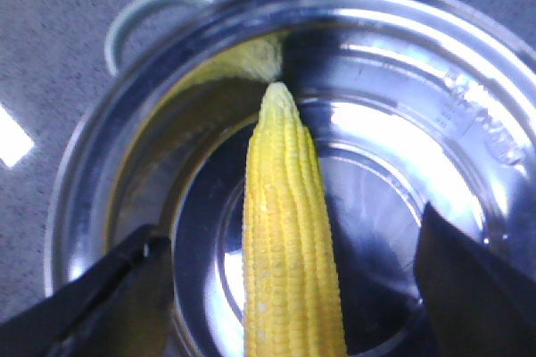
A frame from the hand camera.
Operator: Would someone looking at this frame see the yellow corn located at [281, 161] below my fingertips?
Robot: no
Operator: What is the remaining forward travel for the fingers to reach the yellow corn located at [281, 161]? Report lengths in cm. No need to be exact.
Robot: 11 cm
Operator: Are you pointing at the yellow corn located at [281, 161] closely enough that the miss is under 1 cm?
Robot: no
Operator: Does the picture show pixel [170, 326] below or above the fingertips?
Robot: below
